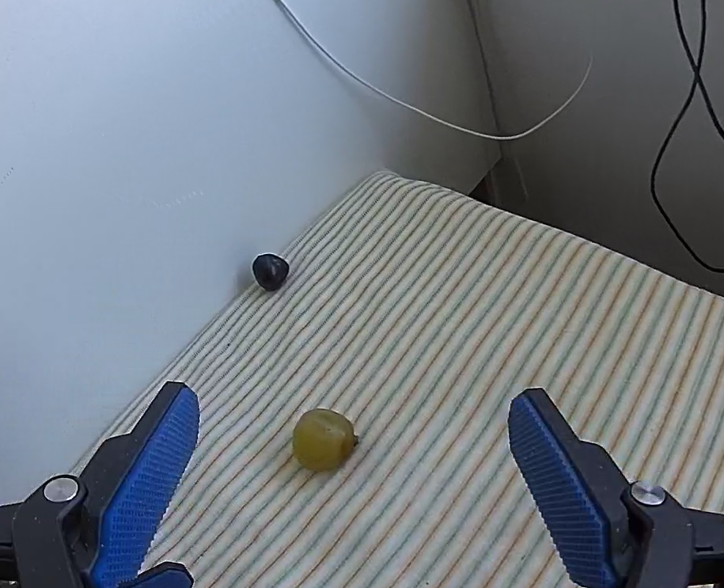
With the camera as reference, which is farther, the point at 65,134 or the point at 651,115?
the point at 651,115

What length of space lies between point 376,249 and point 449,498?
181 millimetres

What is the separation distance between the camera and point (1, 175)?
0.210m

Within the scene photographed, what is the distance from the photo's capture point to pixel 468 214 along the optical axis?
33.4 cm

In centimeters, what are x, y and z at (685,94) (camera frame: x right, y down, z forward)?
(26.8, -15.9, 31.1)

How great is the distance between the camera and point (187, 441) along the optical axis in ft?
0.350

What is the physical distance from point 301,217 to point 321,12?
0.161 m

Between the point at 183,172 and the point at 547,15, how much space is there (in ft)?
1.097

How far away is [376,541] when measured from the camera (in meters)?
0.218

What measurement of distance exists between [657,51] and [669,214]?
16.9cm

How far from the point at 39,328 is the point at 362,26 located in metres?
0.322

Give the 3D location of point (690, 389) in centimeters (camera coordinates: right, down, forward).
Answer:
(16.8, 5.1, 20.6)

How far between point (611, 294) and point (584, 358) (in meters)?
0.045

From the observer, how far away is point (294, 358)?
306mm

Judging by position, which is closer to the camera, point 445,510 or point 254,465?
point 445,510

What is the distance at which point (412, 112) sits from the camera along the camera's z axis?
419 millimetres

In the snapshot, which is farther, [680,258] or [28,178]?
[680,258]

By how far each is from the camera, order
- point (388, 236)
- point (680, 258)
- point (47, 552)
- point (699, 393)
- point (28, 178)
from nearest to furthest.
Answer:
point (47, 552)
point (699, 393)
point (28, 178)
point (388, 236)
point (680, 258)

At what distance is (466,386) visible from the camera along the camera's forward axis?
256mm

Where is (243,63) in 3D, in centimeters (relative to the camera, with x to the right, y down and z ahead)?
(-7.9, -15.2, 29.1)

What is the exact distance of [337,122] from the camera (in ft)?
1.207

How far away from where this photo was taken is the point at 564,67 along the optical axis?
0.388m

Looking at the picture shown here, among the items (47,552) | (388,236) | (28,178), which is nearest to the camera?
(47,552)
